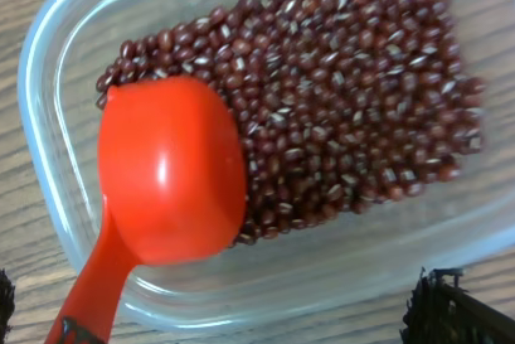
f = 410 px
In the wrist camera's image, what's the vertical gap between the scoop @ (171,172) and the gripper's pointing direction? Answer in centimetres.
1.9 centimeters up
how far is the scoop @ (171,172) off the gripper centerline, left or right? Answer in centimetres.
1.2 centimeters to the left
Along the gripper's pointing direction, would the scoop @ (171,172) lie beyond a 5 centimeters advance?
no
